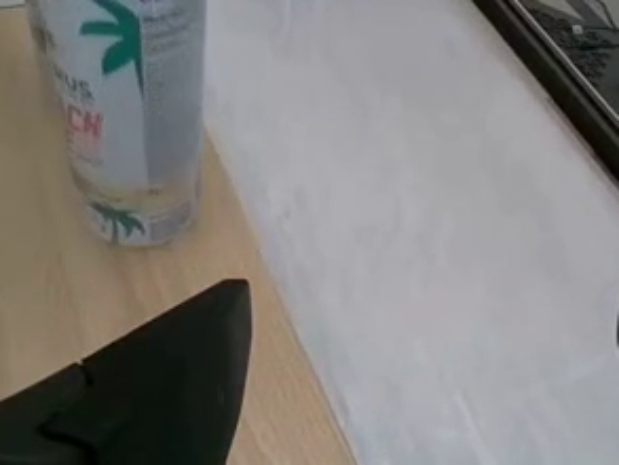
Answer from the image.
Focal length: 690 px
Between pixel (180, 290) and pixel (165, 366), the one closer to the camera is pixel (165, 366).
Out of the white palm-print can at (123, 66) and pixel (263, 184), closest to the camera is the white palm-print can at (123, 66).
Pixel (575, 254) appears at a camera distance of 43.0 centimeters.
The 3D distance between pixel (127, 286) and the white palm-print can at (123, 66) comes to 10.9 centimeters.
Ranking pixel (83, 41) and pixel (305, 398) by depth, the farther comes out as pixel (305, 398).
